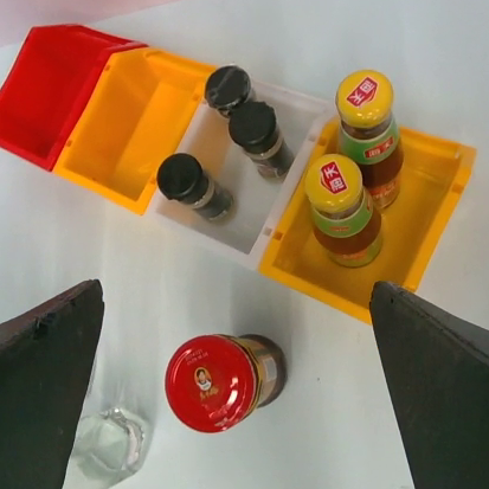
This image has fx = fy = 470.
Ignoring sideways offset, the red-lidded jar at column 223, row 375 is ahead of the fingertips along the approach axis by four centimetres.
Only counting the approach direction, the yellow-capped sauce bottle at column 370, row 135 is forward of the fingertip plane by fifteen centimetres.
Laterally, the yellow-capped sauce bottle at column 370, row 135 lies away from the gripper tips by eight centimetres right.
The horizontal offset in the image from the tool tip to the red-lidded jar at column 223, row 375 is one centimetre left.
